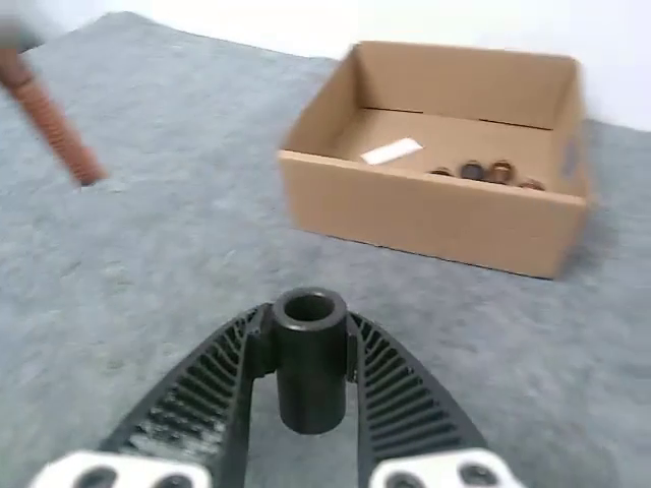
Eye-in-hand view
The depth of the surface at x=50, y=248 is 34.6 cm.
The cardboard box at pixel x=427, y=218 is at a depth of 29.6 cm.
The distance from the camera to the bolt at pixel x=46, y=114 is 11.5 cm.
The distance of the cardboard box at pixel x=427, y=218 from the black sleeve at pixel x=310, y=367 is about 19.2 cm.
The distance between the lens and the black sleeve at pixel x=310, y=367 is 12.3 cm.
The camera sees the white label at pixel x=392, y=151 at a depth of 40.7 cm.
